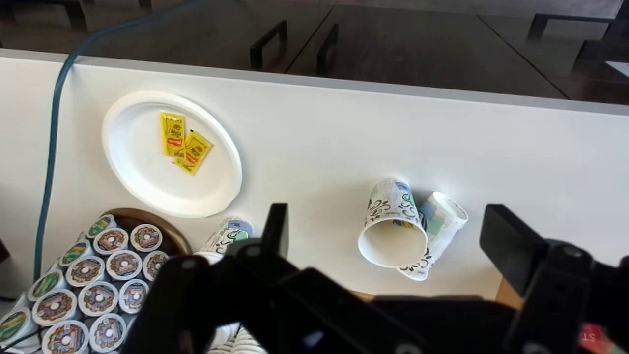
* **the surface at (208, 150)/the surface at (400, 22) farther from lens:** The surface at (400, 22)
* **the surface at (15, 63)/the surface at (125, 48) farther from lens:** The surface at (125, 48)
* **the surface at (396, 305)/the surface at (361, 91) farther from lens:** The surface at (361, 91)
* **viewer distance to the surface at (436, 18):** 103 centimeters
